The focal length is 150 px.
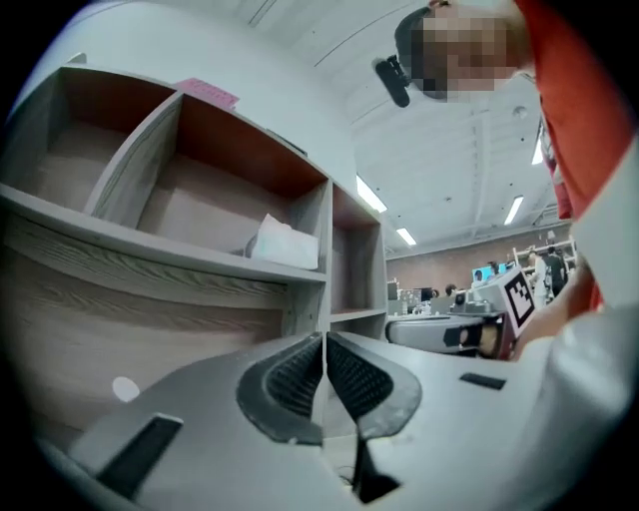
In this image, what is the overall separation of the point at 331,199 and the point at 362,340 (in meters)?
0.26

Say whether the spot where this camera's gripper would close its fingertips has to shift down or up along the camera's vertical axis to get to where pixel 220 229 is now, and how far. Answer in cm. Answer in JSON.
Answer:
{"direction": "up", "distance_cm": 10.3}

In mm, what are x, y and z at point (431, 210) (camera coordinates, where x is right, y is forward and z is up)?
(2419, 2773, 993)

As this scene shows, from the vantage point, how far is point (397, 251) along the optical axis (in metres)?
4.76

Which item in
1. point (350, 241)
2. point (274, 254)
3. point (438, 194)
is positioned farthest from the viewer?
point (438, 194)

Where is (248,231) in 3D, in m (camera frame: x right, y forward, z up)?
(-0.150, 0.290, 0.050)

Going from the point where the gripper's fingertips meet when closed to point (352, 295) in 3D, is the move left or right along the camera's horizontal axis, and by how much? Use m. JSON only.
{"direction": "right", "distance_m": 0.099}

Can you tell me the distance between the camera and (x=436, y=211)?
109.40 inches

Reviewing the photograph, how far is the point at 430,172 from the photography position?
188.4 centimetres

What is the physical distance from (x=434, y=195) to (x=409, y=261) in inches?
104.08

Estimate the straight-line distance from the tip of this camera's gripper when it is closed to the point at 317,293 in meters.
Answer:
0.14

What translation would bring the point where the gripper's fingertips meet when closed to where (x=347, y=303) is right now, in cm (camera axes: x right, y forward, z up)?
(8.1, 36.5, -10.6)

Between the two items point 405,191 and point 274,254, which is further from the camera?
point 405,191

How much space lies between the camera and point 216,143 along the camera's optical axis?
0.20 m

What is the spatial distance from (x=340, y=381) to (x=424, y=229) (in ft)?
14.78

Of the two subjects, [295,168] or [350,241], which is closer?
[295,168]

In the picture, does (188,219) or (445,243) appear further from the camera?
(445,243)

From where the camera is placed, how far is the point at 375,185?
2.34m

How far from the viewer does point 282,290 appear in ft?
1.03

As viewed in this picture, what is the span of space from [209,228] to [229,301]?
0.458ft

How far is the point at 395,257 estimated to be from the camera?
477.5cm

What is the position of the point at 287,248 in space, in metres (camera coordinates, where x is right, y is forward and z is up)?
(-0.046, 0.199, 0.010)

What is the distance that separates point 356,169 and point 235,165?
88.18 inches

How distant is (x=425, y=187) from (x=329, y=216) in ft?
9.52

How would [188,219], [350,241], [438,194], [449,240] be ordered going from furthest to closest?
[449,240], [438,194], [350,241], [188,219]

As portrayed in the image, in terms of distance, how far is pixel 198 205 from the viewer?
0.22 meters

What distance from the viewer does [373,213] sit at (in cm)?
44.0
